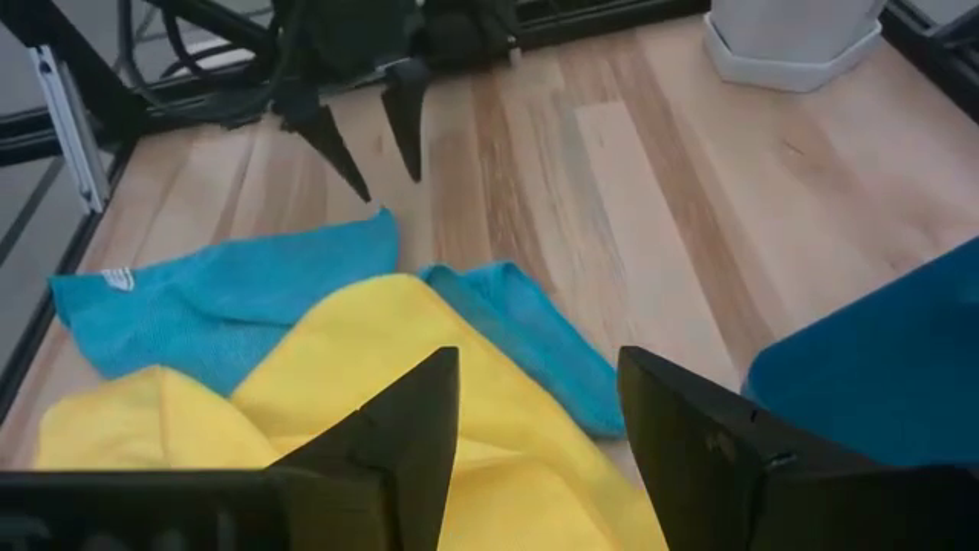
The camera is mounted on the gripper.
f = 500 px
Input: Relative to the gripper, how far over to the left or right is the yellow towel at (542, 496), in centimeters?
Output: right by 1.5 cm
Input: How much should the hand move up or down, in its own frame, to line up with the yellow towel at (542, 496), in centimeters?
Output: down by 13.4 cm
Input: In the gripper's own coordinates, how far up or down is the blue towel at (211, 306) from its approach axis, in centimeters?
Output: down by 9.1 cm
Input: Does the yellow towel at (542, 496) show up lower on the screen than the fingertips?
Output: yes
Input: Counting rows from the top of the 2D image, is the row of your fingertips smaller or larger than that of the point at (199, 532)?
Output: smaller
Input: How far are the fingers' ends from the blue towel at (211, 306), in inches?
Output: around 13.1 in
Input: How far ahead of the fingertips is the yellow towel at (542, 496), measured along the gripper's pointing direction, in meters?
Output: around 0.098 m
